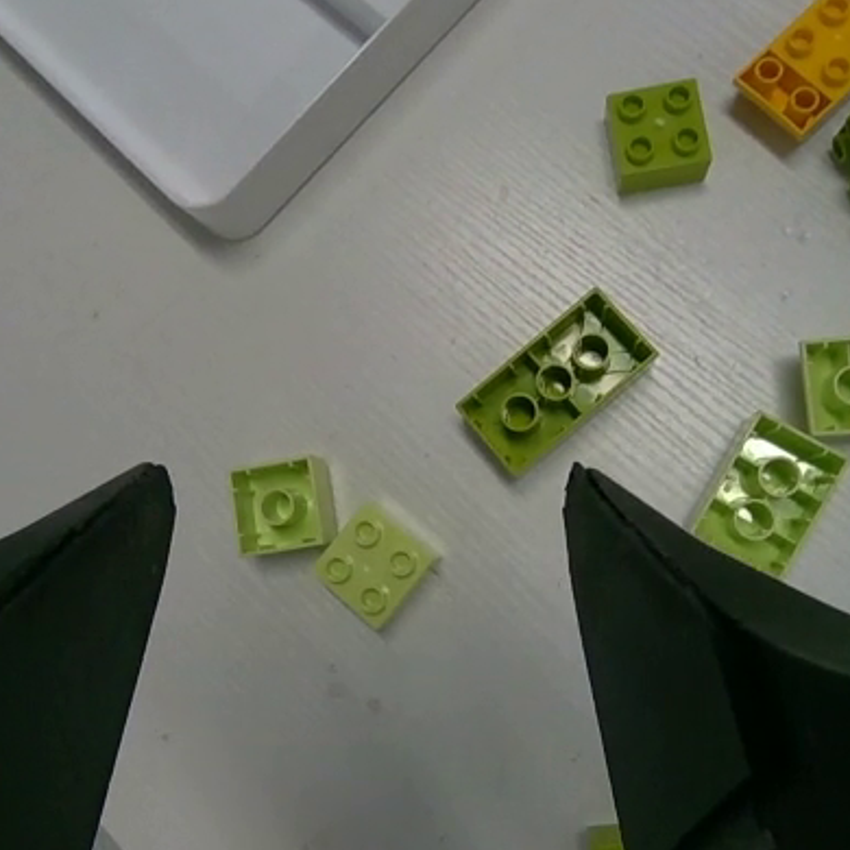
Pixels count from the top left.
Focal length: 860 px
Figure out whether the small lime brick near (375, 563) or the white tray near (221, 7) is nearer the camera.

The small lime brick.

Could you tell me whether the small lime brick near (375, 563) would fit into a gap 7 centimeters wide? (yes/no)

Yes.

